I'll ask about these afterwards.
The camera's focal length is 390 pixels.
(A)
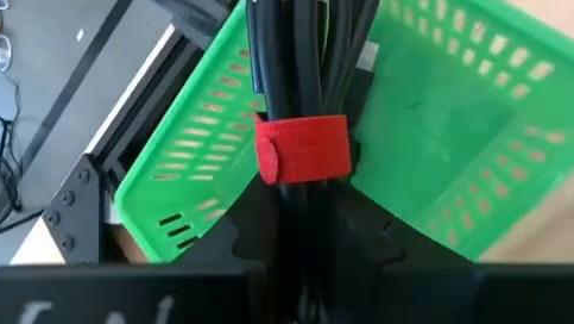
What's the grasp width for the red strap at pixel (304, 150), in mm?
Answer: 14 millimetres
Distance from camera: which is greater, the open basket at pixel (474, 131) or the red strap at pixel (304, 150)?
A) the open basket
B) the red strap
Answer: A
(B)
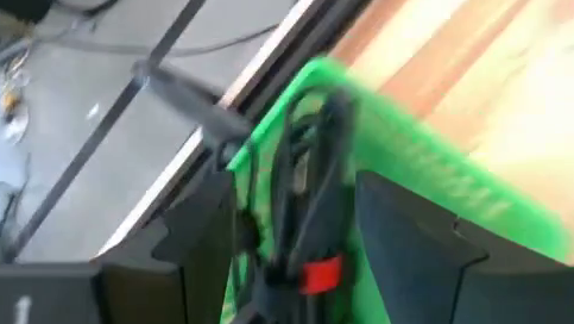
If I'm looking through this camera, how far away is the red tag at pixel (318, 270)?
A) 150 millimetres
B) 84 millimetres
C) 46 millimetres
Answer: A
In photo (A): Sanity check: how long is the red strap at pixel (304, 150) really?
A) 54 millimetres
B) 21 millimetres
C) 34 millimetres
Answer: B
